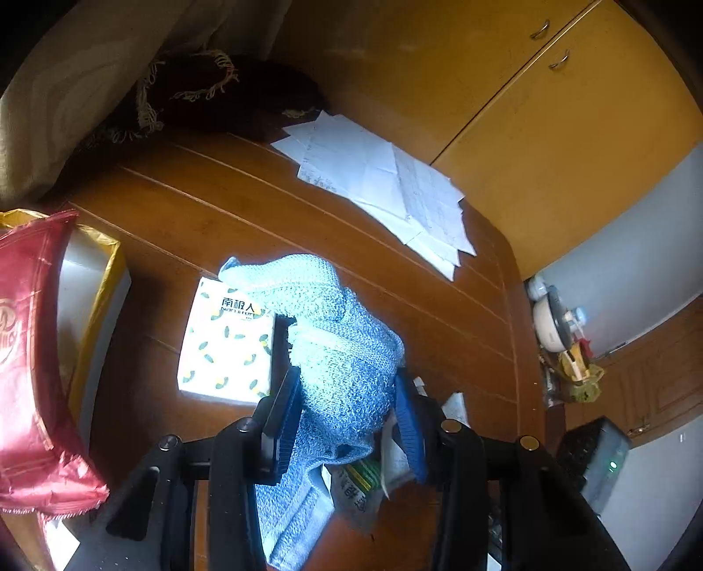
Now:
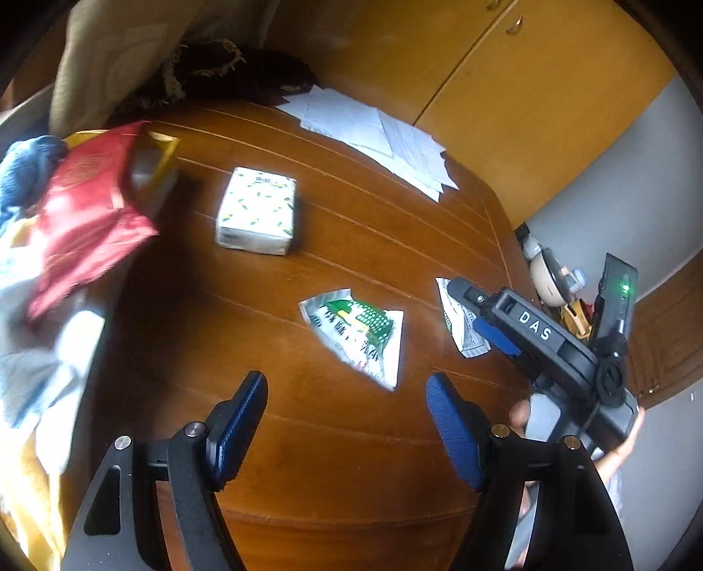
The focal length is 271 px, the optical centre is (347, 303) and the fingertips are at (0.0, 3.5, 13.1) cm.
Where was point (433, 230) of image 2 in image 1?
[442, 326]
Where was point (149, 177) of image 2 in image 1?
[83, 327]
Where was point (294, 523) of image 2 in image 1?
out of view
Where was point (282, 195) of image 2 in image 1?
[257, 332]
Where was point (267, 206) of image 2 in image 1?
[238, 355]
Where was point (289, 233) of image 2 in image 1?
[266, 395]
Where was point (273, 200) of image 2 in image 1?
[245, 343]
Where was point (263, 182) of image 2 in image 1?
[234, 310]
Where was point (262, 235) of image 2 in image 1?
[232, 402]
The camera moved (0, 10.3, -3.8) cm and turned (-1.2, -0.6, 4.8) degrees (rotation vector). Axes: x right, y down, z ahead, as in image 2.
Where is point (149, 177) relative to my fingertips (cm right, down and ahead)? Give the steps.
Same point in image 1: (83, 327)
Lens distortion: too large to triangulate
Estimated depth: about 13.1 cm
Right of the camera: about -13.3 cm
Down from the camera: about -8.5 cm
Offset = (right, down, depth) - fingertips = (-13.3, -8.5, 13.1) - (0.0, 3.5, 13.1) = (-13.3, -12.0, 0.0) cm
Between the fingers? no
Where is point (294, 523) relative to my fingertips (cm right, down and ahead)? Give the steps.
Same point in image 1: out of view, so can't triangulate
Estimated depth: about 11.7 cm
Right of the camera: about -3.1 cm
Down from the camera: about 12.9 cm
Offset = (right, down, depth) - fingertips = (-3.1, 12.9, 11.7) - (0.0, 3.5, 13.1) = (-3.1, 9.4, -1.4) cm
Between the fingers? no
